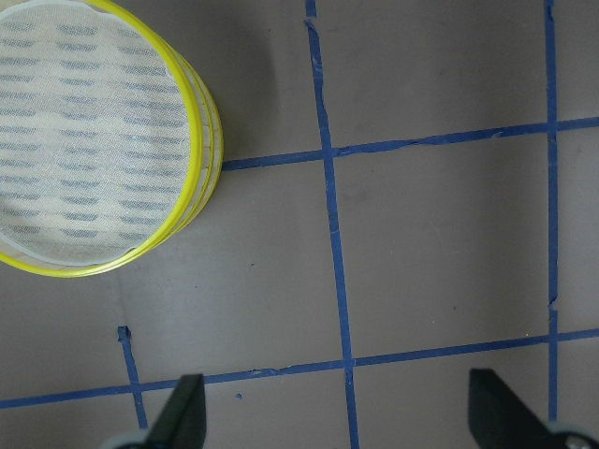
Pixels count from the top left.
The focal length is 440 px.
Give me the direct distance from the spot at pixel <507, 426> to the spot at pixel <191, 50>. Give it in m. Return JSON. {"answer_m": 0.425}
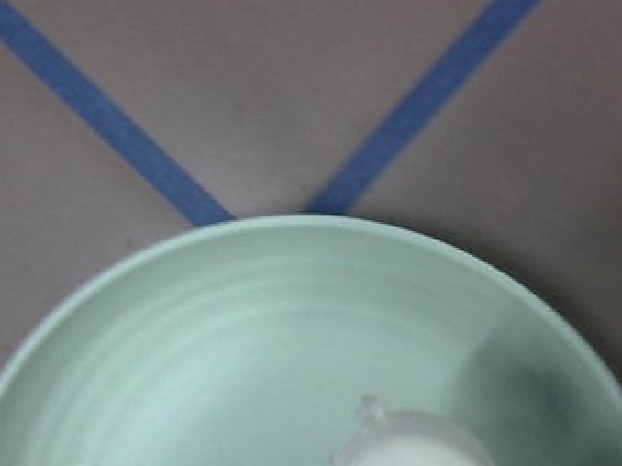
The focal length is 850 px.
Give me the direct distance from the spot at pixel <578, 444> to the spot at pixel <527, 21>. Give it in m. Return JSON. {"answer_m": 0.122}
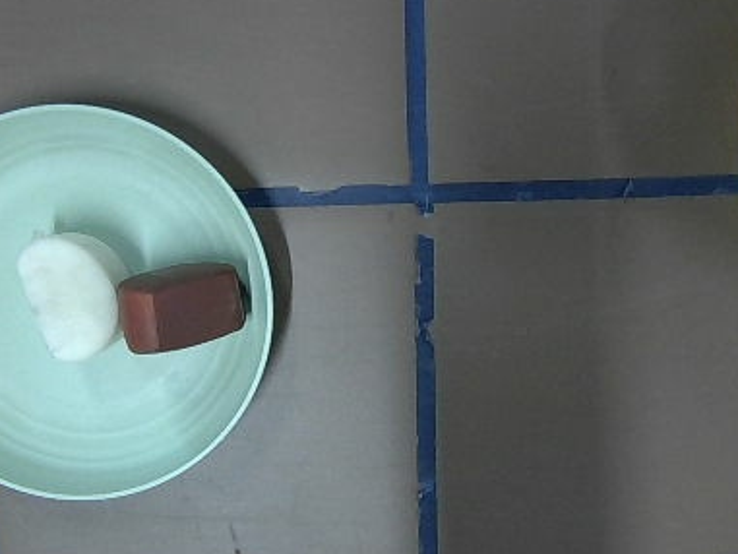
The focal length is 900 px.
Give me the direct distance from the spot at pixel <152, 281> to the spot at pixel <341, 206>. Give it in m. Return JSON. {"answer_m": 0.105}
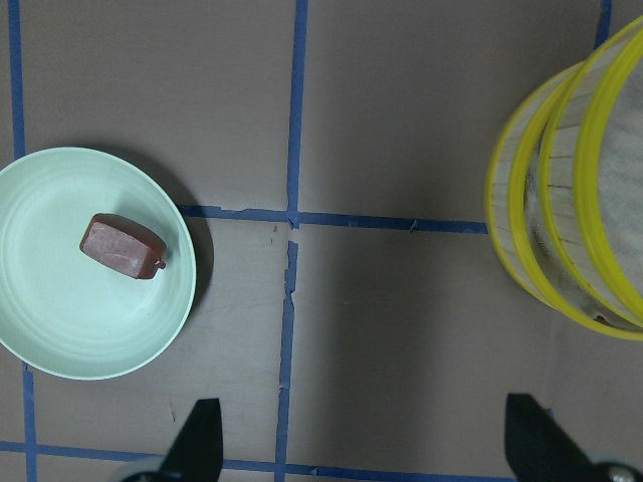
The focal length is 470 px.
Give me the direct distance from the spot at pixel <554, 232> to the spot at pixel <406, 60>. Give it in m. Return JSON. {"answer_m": 0.187}
